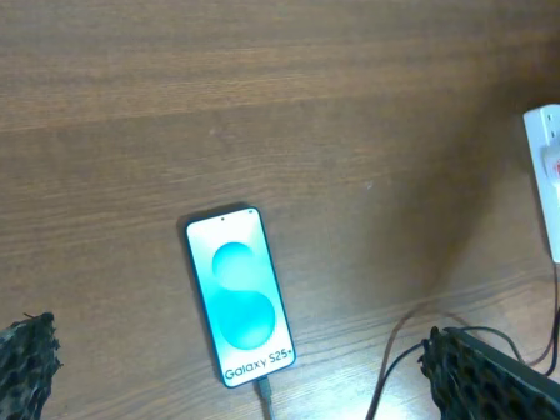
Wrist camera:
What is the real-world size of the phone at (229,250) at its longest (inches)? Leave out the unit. 6.2
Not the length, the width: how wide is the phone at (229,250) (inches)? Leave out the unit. 2.9
